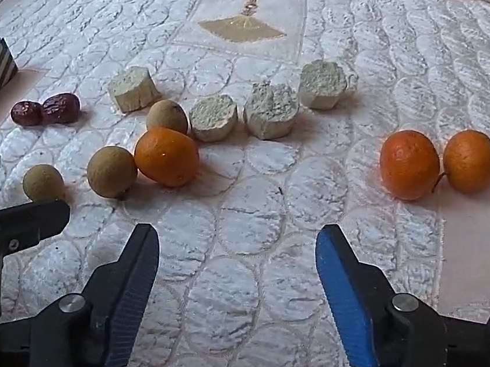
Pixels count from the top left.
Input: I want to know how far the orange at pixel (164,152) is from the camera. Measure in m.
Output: 0.169 m.
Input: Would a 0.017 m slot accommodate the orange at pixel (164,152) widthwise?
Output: No.
